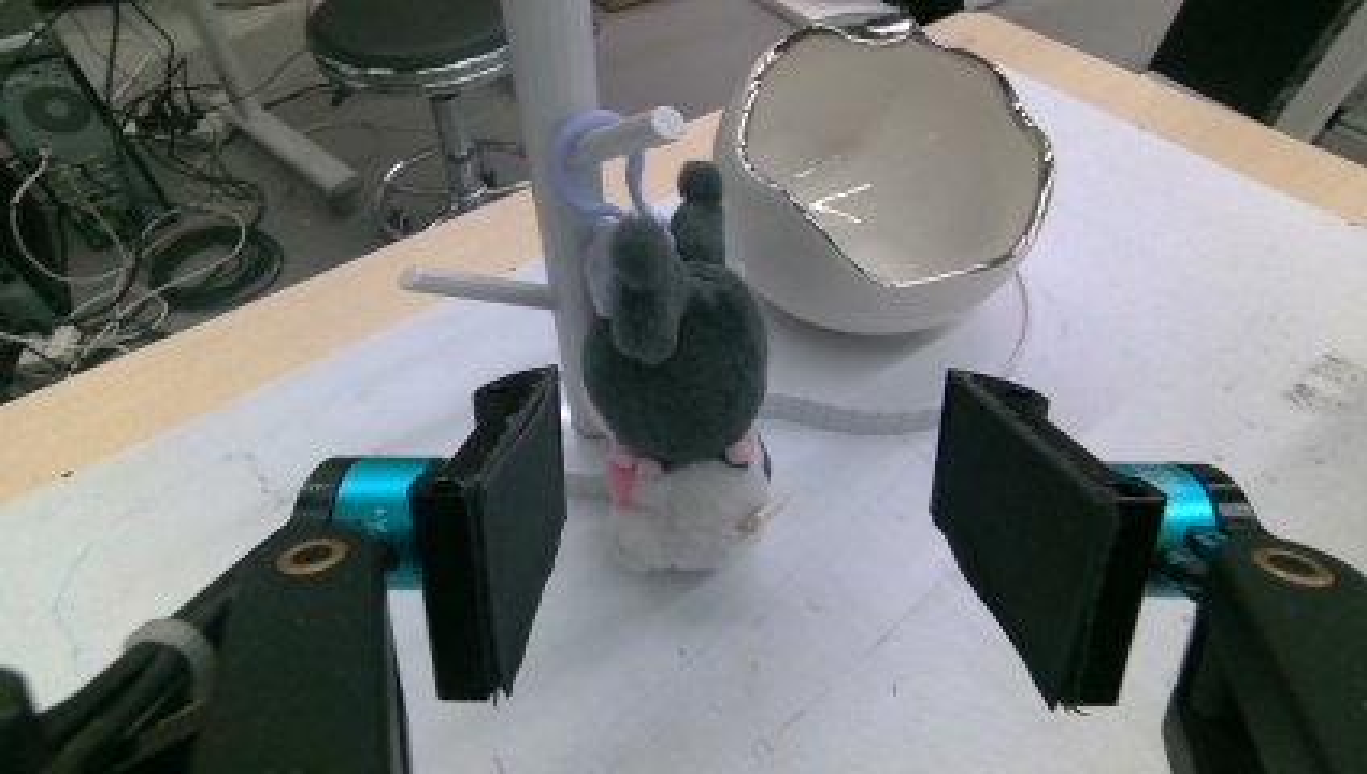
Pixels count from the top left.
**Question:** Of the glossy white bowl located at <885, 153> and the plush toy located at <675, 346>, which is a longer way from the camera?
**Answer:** the glossy white bowl

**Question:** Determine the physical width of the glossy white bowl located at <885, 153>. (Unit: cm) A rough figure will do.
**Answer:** 13 cm

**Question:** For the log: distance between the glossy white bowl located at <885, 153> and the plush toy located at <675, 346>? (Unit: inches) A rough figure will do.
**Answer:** 8 in

